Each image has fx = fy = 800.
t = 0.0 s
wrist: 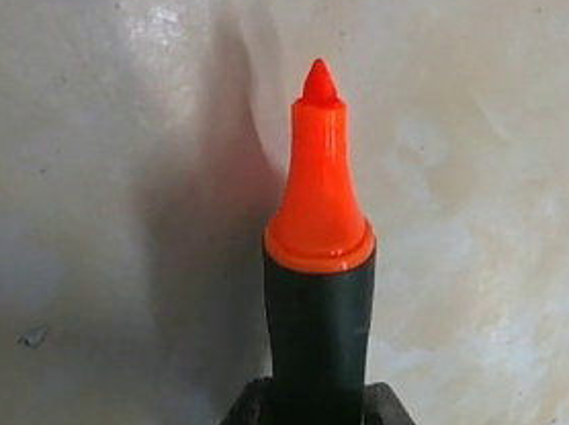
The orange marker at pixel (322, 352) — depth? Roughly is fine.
12 centimeters.
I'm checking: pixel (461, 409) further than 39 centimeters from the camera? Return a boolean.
False
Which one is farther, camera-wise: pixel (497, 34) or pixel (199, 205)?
Pixel (497, 34).
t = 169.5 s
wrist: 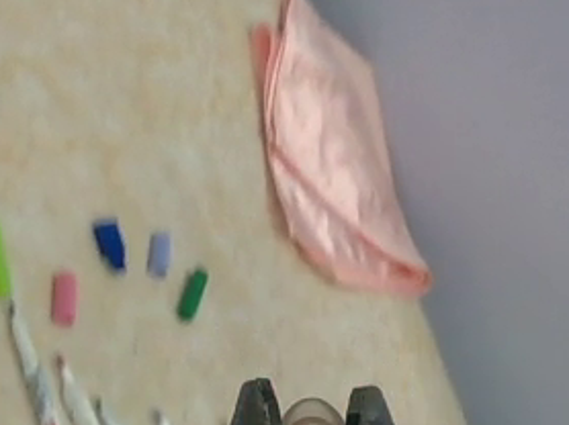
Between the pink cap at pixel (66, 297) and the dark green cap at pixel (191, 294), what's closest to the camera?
The pink cap.
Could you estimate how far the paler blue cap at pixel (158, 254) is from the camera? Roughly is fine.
55 centimeters.
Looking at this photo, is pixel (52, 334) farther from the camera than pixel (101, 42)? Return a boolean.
False
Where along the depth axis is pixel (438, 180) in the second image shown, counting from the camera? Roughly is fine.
90 centimeters.
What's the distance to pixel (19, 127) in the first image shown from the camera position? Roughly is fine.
11 centimeters.
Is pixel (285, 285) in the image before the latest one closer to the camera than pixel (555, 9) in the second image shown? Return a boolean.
True
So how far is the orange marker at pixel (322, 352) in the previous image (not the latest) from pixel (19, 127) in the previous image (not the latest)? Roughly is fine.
5 centimeters.
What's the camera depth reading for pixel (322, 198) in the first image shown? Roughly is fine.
11 centimeters.
